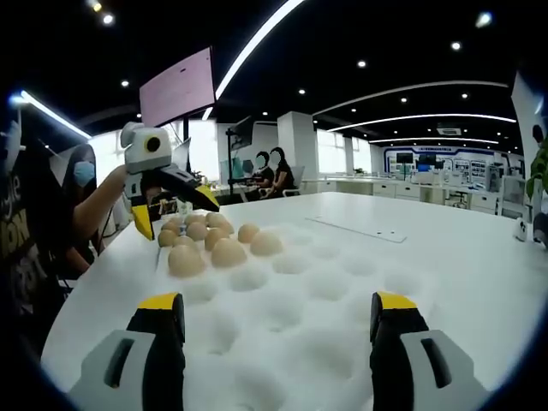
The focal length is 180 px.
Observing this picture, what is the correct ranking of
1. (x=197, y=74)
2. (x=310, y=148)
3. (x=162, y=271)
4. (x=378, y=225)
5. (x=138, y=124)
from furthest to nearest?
(x=310, y=148)
(x=197, y=74)
(x=378, y=225)
(x=138, y=124)
(x=162, y=271)

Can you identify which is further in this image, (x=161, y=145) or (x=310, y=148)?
(x=310, y=148)

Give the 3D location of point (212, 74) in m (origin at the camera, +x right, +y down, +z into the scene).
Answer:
(-0.319, -0.690, 0.660)

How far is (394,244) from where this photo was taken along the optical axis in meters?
0.281

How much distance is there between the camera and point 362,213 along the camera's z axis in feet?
1.767

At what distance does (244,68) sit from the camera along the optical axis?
2.419m

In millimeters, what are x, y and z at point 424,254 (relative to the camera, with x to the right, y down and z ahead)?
(241, 69, 217)

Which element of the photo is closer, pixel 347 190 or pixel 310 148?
pixel 347 190

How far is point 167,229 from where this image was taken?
0.919ft

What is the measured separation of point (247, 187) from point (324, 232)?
2.157 m

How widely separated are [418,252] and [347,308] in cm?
21.8

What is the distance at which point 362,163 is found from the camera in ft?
20.204

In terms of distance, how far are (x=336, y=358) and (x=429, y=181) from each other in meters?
2.730

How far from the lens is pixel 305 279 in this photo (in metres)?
0.165

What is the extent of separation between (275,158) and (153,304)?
2.423m

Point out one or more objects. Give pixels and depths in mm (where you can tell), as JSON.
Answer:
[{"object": "eggs", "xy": [228, 252], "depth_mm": 200}, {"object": "egg tray", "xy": [325, 282], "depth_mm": 155}, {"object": "flat strip", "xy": [360, 229], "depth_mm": 384}, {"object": "table", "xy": [462, 248]}]

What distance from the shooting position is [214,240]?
243 millimetres

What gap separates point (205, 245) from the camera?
247 mm
